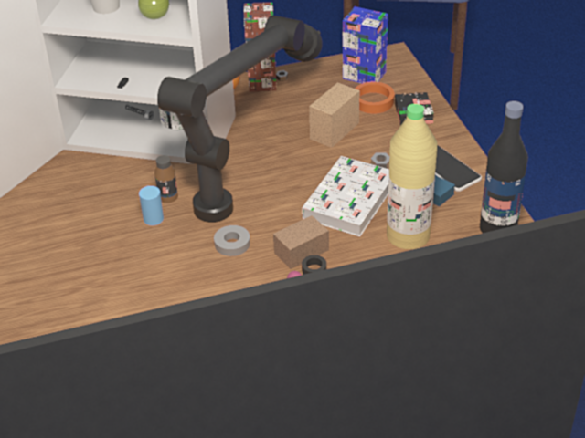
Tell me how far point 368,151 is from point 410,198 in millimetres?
353

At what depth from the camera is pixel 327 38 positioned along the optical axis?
161.24 inches

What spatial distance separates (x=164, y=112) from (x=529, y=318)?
3.100 feet

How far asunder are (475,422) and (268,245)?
1.791 ft

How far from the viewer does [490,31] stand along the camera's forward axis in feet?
13.455

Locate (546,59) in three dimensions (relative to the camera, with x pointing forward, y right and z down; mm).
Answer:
(3937, 959, -603)

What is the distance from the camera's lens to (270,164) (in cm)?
229.8

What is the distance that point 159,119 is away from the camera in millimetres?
2410

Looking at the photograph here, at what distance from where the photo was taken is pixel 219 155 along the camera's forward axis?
2.057 m

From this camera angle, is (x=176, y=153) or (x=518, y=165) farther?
(x=176, y=153)

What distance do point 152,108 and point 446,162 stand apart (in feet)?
2.303

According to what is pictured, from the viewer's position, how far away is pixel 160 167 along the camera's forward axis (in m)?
2.155

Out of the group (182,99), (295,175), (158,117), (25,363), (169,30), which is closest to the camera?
(25,363)

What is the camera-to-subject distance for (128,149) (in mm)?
2329

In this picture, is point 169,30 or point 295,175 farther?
point 295,175

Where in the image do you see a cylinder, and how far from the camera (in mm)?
(151, 205), 2120 mm

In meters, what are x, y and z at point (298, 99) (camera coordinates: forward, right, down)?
(2.486, 0.014, -0.287)

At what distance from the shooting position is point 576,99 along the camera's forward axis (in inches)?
147.18
